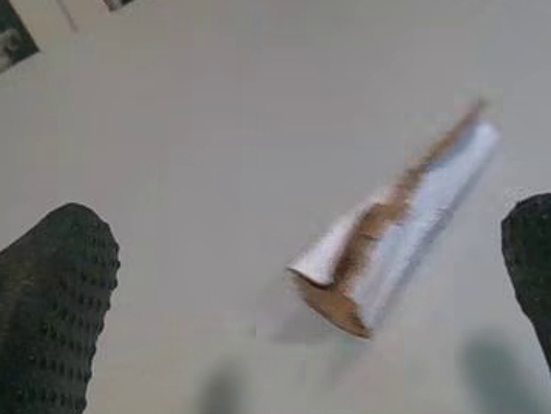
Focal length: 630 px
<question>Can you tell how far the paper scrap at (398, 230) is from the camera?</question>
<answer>About 19.4cm</answer>
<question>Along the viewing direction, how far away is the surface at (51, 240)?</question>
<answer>About 8.5cm</answer>
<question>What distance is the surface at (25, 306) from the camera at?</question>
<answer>About 7.1cm</answer>
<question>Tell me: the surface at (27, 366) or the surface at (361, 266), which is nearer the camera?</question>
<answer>The surface at (27, 366)</answer>
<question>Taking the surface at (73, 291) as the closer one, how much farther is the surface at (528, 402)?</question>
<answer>About 7.3cm</answer>
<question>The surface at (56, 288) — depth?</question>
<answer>About 7.8cm</answer>
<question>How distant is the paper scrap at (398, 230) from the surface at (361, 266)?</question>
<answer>About 1.9cm</answer>
